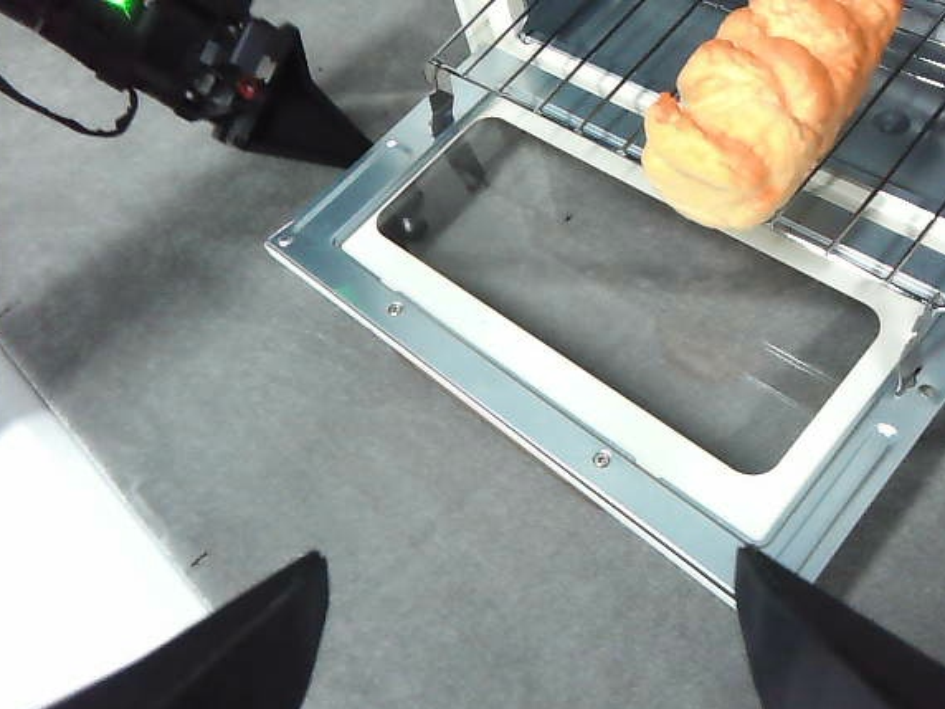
Q1. left/right + up/down from the gripper's centerline to the white strip near x=88, y=579
A1. left: 204 mm, down: 133 mm

Q2. If the hand keeps moving straight where it points, how far until the fingertips are level with the white strip near x=88, y=579?
A2. approx. 188 mm

